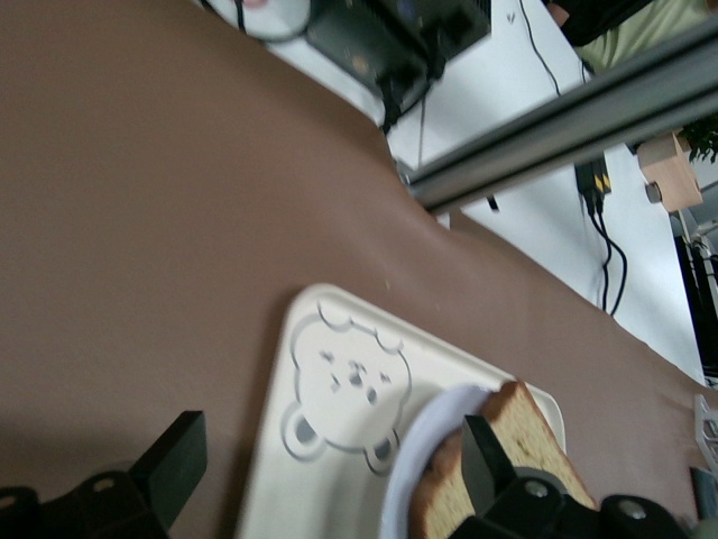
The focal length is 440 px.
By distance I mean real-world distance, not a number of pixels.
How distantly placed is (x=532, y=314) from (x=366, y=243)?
28.2cm

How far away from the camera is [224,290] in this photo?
0.26 m

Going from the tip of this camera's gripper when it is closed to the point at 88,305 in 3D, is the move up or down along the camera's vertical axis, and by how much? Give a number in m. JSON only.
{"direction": "up", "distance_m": 0.047}

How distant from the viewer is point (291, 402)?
0.27 m

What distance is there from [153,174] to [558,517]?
0.25 meters

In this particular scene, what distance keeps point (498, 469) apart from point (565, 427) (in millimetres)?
481

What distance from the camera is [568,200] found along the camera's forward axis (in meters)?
0.75

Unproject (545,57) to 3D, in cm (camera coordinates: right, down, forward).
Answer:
(37.1, -43.8, 87.2)

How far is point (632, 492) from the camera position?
61.8 cm

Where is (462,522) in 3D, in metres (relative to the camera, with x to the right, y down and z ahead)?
(0.020, 0.049, 0.086)

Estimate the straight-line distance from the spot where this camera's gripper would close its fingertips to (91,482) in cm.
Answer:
8.3

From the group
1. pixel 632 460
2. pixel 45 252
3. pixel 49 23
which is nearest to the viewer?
pixel 45 252

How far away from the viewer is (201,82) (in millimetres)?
286

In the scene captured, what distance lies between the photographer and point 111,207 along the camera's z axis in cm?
22.8

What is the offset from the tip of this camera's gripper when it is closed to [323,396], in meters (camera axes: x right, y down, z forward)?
(-0.016, 0.019, 0.125)

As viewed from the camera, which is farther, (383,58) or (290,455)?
(383,58)

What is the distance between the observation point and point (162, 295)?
23.5cm

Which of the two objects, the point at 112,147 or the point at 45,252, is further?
the point at 112,147

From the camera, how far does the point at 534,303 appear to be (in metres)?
0.55

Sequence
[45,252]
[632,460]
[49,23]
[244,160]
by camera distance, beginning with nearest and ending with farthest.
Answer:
[45,252]
[49,23]
[244,160]
[632,460]

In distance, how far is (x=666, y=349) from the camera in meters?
0.96

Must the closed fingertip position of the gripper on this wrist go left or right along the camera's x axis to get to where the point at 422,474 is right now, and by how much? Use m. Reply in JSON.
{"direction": "right", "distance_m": 0.050}

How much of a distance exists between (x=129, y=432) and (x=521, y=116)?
335 millimetres

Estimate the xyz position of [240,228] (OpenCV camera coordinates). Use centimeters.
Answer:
(-7.8, -3.0, 28.0)

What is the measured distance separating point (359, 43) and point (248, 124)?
0.477 ft

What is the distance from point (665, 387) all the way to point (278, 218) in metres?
0.92
